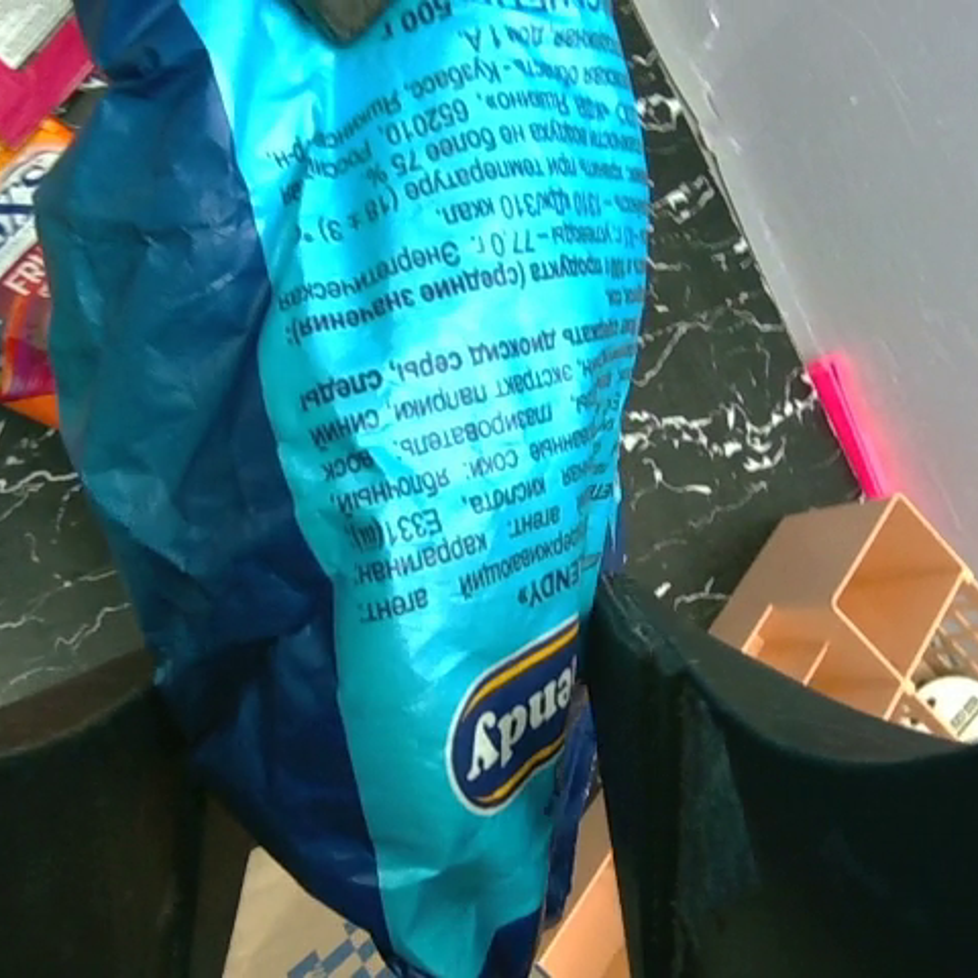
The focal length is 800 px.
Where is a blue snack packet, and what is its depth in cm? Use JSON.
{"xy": [349, 269], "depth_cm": 8.2}
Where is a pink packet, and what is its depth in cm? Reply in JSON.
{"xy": [15, 56], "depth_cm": 37.0}
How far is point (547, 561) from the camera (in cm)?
9.6
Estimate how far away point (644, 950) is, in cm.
10.8
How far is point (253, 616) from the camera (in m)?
0.09
